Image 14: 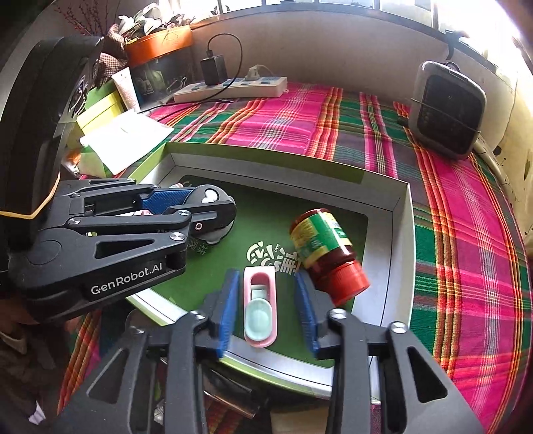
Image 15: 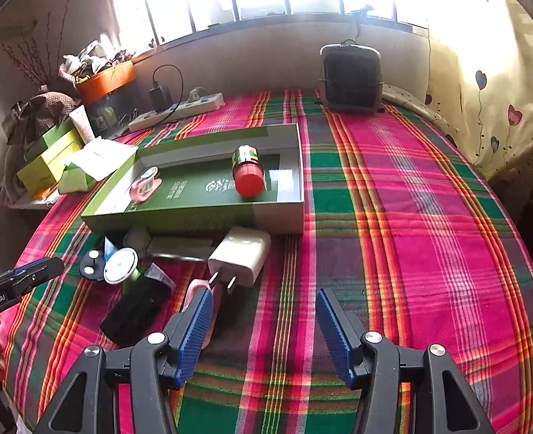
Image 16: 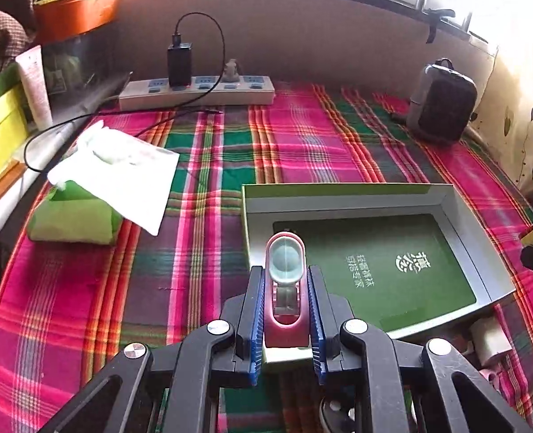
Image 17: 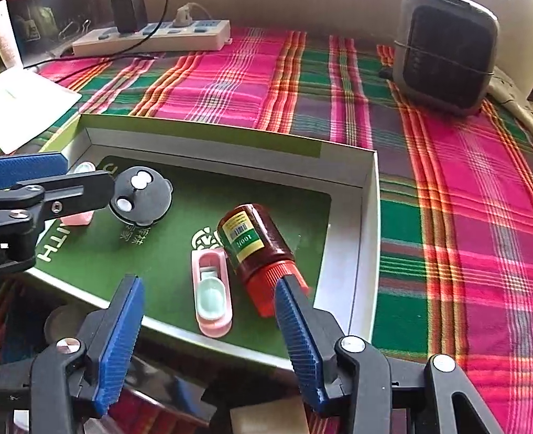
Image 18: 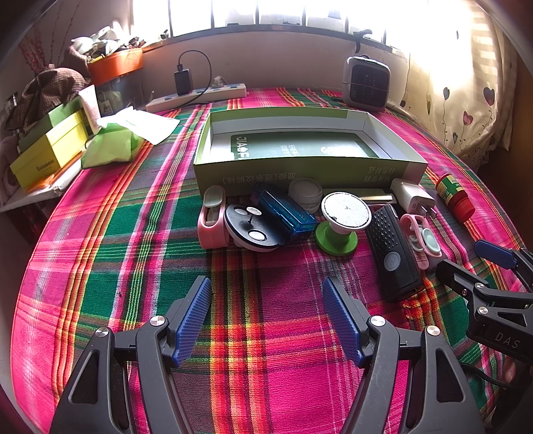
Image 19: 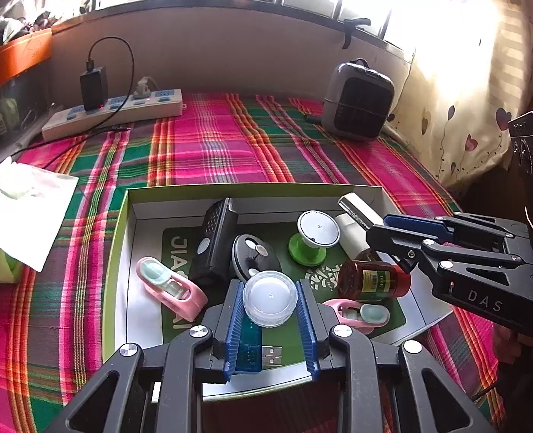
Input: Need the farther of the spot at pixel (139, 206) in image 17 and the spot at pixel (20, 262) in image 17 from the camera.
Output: The spot at pixel (139, 206) in image 17
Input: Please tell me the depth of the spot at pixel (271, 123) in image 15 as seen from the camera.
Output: 14.8 inches
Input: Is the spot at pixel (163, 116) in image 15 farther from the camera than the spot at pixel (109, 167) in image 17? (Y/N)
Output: Y
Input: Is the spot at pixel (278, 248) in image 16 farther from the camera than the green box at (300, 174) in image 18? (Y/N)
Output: N
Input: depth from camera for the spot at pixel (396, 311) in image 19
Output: 6.6 inches
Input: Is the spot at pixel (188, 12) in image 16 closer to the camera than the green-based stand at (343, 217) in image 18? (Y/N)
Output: N
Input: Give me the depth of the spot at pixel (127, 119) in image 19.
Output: 11.8 inches
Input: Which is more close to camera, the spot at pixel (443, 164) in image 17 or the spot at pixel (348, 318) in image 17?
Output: The spot at pixel (348, 318) in image 17
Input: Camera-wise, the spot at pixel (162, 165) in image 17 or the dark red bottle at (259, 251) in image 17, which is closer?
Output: The dark red bottle at (259, 251) in image 17
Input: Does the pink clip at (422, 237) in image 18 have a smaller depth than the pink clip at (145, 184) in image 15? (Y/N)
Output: Y
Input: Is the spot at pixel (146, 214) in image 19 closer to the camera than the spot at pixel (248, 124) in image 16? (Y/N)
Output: Y
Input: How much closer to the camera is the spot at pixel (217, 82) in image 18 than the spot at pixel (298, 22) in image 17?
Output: 2.7 inches
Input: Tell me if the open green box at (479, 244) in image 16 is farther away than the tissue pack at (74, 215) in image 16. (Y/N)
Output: Y
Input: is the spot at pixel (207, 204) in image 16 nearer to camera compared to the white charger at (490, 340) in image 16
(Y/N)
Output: N
